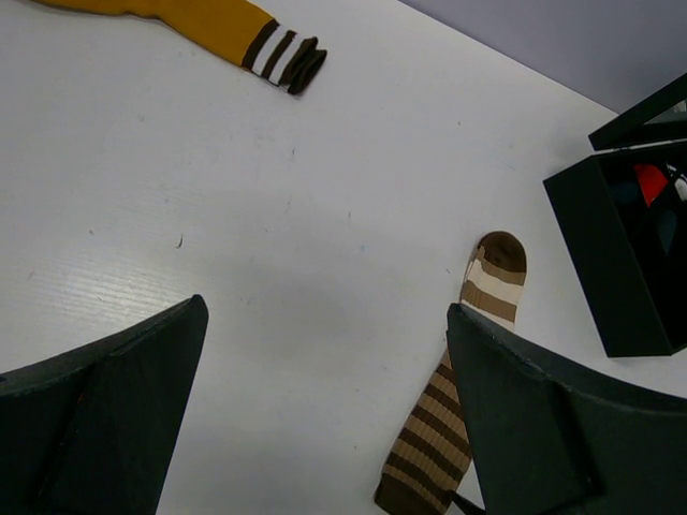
If the striped cuff near [287, 59] were moved to the other side of the sock near [427, 461], which way would it travel in the picture, left or right?
Right.
With a barrier placed midway between the striped cuff near [287, 59] and the sock near [427, 461], which side of it in the image, left or right, would the arm reach to grab the striped cuff near [287, 59]?
Left.
